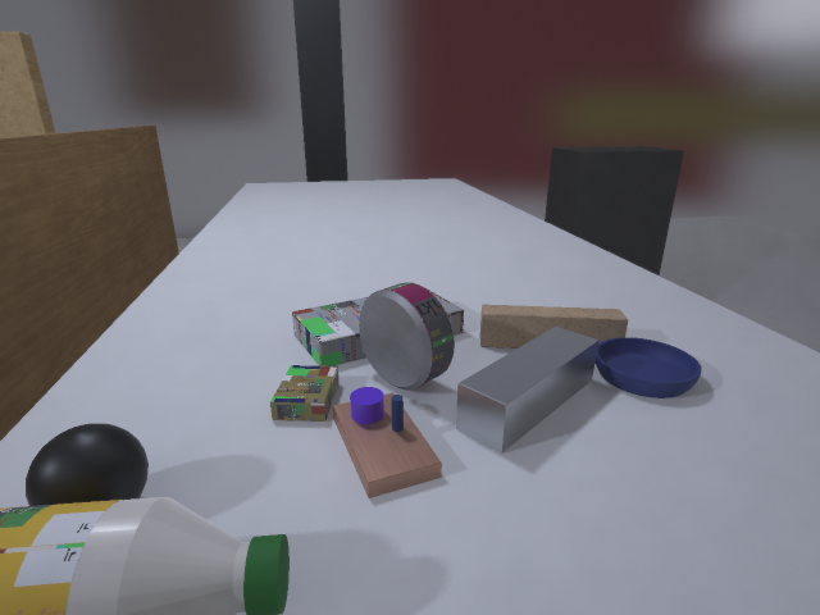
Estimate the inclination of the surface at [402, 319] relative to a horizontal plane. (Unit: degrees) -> 89 deg
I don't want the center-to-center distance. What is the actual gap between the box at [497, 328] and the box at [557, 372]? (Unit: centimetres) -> 3.1 centimeters
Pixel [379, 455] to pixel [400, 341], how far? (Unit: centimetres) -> 10.0 centimeters
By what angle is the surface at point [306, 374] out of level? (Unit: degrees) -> 0 deg
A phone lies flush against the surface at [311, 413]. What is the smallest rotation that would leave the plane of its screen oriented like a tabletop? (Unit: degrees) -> 90 deg
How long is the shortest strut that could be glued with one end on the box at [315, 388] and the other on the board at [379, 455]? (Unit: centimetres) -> 0.5 centimeters
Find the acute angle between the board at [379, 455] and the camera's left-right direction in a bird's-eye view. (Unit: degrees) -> 68 deg
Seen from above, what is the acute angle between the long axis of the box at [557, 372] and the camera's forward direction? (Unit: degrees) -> 44 deg
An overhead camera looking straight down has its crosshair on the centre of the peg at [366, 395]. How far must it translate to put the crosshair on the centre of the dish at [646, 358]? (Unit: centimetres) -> 24.7 centimeters
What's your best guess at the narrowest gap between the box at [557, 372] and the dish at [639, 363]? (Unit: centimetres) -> 0.6 centimeters
